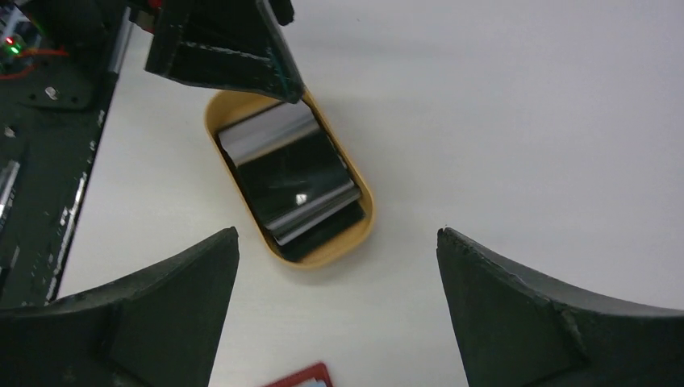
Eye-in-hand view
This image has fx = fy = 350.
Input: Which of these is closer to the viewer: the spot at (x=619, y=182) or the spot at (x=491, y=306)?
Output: The spot at (x=491, y=306)
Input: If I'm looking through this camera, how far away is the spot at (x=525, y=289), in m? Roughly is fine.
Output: 0.08 meters
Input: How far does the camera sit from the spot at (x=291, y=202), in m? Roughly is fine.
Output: 0.30 meters
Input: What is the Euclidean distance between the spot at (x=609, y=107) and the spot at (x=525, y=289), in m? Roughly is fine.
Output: 0.44 meters
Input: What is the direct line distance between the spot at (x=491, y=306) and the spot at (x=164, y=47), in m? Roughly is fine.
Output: 0.17 meters
